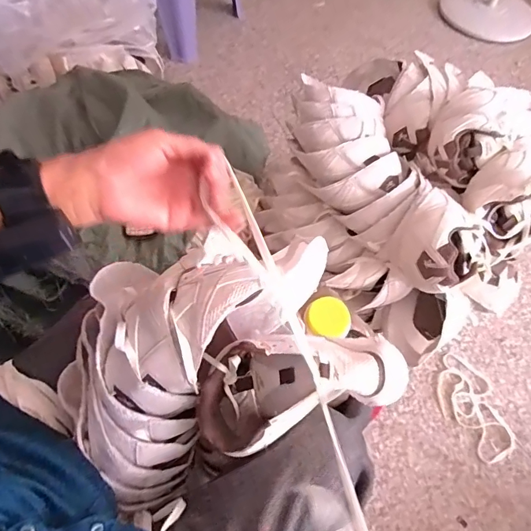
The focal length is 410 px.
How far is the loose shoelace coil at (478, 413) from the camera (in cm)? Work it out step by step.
Edges: (445, 353), (498, 462)
Actual size ≈ 26.6 cm
Apparent size = sqrt((498 - 445)^2 + (462 - 353)^2) = 121 px
Depth = focal length * actual size / apparent size = 410 * 26.6 / 121 = 90.1 cm
